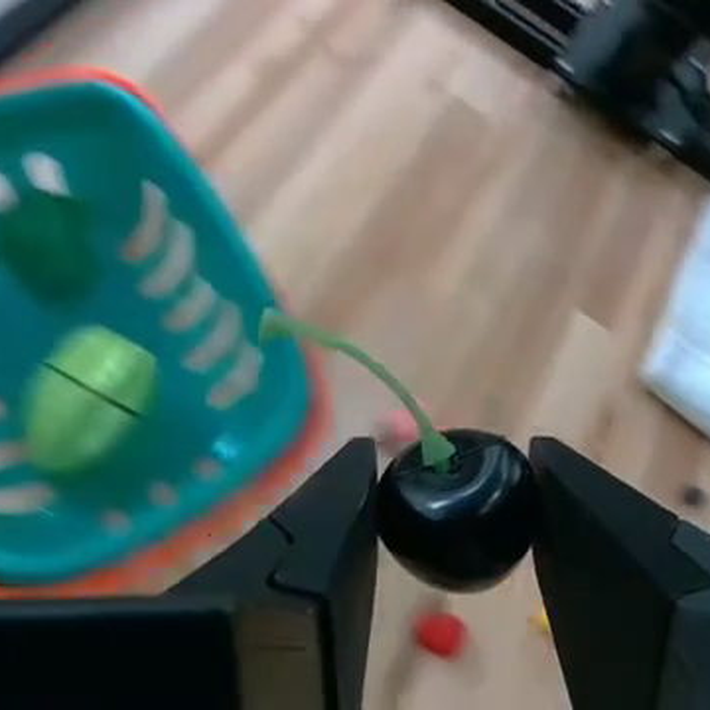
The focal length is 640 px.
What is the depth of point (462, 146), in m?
0.51
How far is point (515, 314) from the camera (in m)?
0.47
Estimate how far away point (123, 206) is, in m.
0.37
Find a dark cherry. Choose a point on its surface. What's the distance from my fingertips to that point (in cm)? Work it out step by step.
Where the fingertips would meet: pixel (463, 472), depth ≈ 11.0 cm
Dark cherry: pixel (456, 517), depth ≈ 9.2 cm
Forward = object depth - fingertip depth = 9.2 - 11.0 = -1.8 cm
Right of the fingertips ≈ -0.3 cm
Down from the fingertips ≈ 0.4 cm
Distance = sqrt(forward^2 + right^2 + down^2) = sqrt((-1.8)^2 + (-0.3)^2 + 0.4^2) = 1.9 cm
